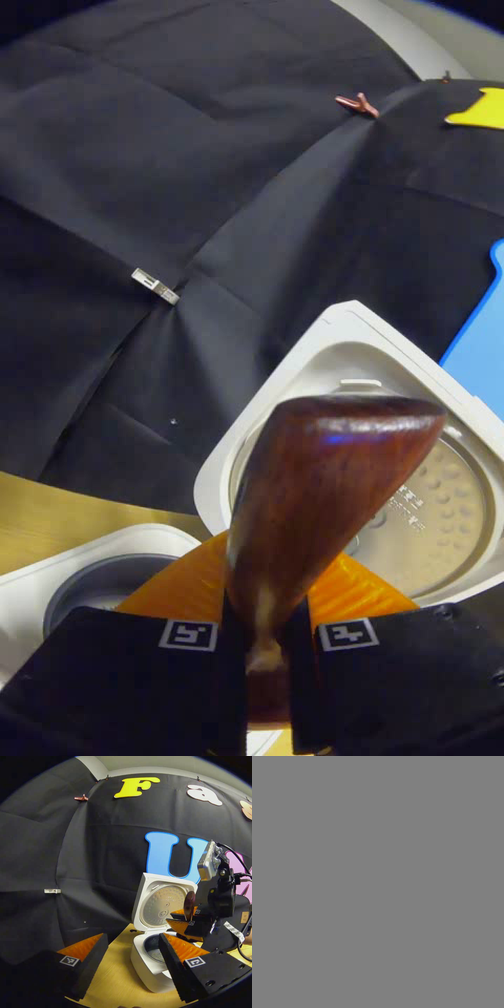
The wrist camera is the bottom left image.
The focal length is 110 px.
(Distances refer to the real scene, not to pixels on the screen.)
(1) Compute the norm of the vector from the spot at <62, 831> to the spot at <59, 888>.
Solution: 37.0 cm.
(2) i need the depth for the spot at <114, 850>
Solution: 57.7 cm.
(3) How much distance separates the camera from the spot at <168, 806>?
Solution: 42.9 cm.
